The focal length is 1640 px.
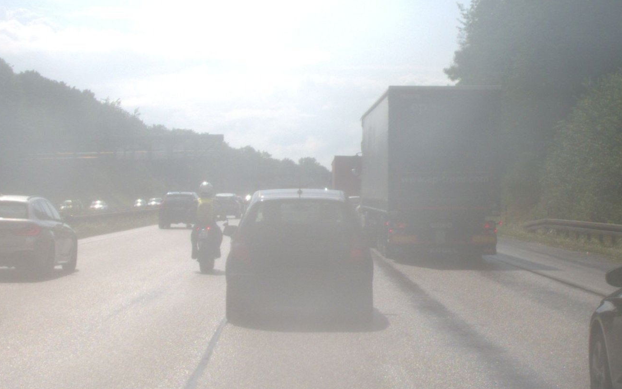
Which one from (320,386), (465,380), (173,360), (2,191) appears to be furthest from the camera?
(2,191)

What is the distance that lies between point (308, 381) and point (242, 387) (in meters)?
0.62

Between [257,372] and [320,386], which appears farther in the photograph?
[257,372]

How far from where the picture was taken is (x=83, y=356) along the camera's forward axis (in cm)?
1541

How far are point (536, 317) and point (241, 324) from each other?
3.89 metres

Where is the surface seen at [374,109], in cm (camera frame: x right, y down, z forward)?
(143, -189, 3675)

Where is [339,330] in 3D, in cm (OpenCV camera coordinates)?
(32, 153, 1859)

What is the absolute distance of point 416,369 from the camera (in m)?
14.1

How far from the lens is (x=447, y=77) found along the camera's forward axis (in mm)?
36737

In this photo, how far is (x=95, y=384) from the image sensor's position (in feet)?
42.7

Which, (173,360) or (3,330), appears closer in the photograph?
(173,360)

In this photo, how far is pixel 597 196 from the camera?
2528 inches

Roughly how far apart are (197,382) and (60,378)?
1.13 m

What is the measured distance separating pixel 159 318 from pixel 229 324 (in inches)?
67.3

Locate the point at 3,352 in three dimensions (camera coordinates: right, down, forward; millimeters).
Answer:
(-2938, 1501, 15663)

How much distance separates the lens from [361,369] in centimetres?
1415

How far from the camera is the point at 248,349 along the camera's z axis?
15997 mm

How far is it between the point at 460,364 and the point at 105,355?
3.22 m

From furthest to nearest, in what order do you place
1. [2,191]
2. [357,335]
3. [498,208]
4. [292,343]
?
[498,208] → [2,191] → [357,335] → [292,343]

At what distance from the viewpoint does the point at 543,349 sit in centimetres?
1611

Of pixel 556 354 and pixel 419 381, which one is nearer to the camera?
pixel 419 381

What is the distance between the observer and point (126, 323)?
1893 centimetres

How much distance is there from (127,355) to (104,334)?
220 centimetres
